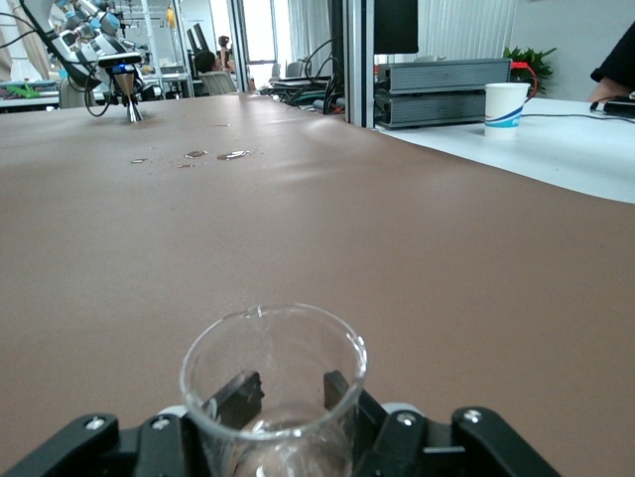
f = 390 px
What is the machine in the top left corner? It is a robot arm.
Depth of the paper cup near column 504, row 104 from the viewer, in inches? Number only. 24.7
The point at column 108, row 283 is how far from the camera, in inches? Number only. 10.2
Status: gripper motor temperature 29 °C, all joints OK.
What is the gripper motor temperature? 29 °C
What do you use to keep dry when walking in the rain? An umbrella or a raincoat
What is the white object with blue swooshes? It is a disposable cup.
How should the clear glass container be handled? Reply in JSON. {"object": "clear glass container", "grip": "gentle but secure", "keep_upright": true, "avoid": "squeezing hard or knocking the rim"}
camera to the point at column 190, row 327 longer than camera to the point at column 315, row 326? Yes.
